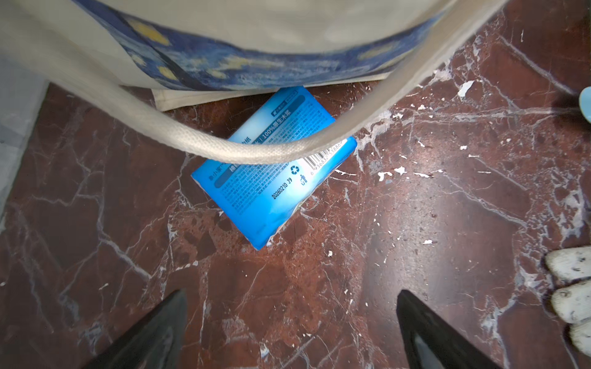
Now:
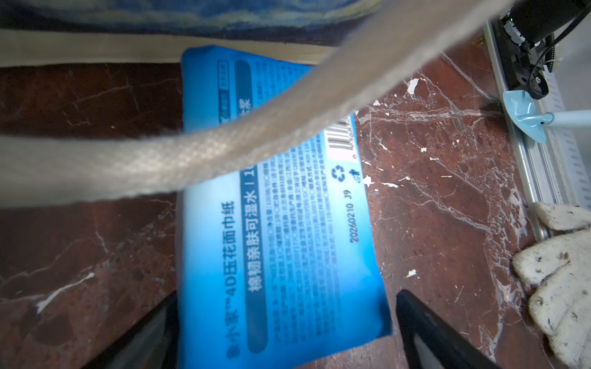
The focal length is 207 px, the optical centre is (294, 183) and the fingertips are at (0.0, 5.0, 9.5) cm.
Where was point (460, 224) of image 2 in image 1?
[489, 213]
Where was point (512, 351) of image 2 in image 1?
[518, 324]
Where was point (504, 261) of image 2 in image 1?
[535, 253]
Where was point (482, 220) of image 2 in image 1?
[518, 214]
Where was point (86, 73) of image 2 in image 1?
[234, 102]
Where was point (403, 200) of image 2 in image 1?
[431, 188]
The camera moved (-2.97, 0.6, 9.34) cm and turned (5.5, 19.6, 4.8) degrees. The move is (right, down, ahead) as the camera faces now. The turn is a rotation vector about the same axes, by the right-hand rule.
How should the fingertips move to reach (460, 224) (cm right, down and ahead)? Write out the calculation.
In image 1: (489, 213)
Lens distortion: small
Without the rotation = (489, 213) rotated by (-5.5, -19.6, -4.8) degrees = (388, 215)
Disparity in x = 388 - 460 = -72 px
Pixels from centre = 388 - 294 = 94 px
Depth = (focal length * move right - pixels from centre * move ahead) / disparity = (207 * (-2.97) - 94 * 9.34) / (-72) = (-614.79 - 877.96) / (-72) = -1492.75 / (-72) = 20.7 cm
Right of the camera: about 16.6 cm
Down from the camera: about 3.8 cm
From the fingertips = (right, down, depth) - fingertips = (16.6, 3.8, 20.7) - (0.0, 5.0, 9.5) = (16.6, -1.2, 11.2) cm
Would closing now pinch that exact spot? no
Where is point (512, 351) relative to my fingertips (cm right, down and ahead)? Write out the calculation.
In image 1: (518, 324)
Lens distortion: small
Without the rotation = (518, 324) rotated by (-5.5, -19.6, -4.8) degrees = (419, 301)
Disparity in x = 419 - 512 = -93 px
Pixels from centre = 419 - 294 = 125 px
Depth = (focal length * move right - pixels from centre * move ahead) / disparity = (207 * (-2.97) - 125 * 9.34) / (-93) = (-614.79 - 1167.5) / (-93) = -1782.29 / (-93) = 19.2 cm
Right of the camera: about 20.3 cm
Down from the camera: about 14.7 cm
From the fingertips = (right, down, depth) - fingertips = (20.3, 14.7, 19.2) - (0.0, 5.0, 9.5) = (20.3, 9.7, 9.7) cm
Would closing now pinch that exact spot? no
